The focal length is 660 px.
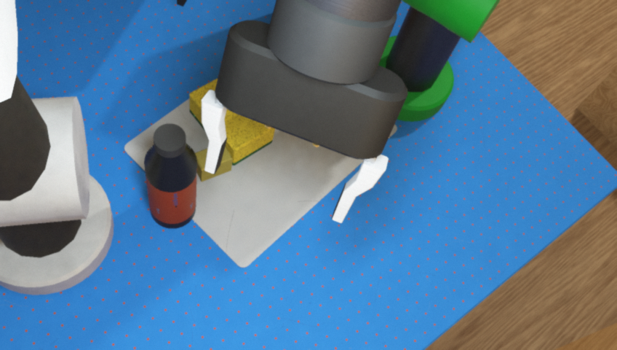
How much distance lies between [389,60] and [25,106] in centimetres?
50.3

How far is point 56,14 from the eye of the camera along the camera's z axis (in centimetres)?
85.6

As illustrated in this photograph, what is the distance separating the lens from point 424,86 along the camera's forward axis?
0.84m

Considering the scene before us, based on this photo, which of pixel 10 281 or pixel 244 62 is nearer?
pixel 244 62

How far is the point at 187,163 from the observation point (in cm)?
64.5

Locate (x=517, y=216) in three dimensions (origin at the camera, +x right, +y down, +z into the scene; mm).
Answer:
(265, 53, 833)

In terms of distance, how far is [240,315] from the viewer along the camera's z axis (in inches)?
28.37

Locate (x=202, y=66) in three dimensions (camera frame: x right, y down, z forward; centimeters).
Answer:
(-13.8, -14.1, 85.7)

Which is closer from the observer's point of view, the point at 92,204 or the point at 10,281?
the point at 10,281

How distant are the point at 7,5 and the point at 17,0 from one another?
590mm

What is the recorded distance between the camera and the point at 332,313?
738 millimetres

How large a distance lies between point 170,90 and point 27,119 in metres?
0.38

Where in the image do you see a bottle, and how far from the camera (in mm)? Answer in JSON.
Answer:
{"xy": [171, 177], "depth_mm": 643}

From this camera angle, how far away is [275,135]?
0.83 m

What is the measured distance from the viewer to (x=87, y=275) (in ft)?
2.32

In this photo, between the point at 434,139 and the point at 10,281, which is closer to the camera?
the point at 10,281

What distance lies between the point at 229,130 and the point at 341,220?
1.065ft

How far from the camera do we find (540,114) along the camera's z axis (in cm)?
91.2
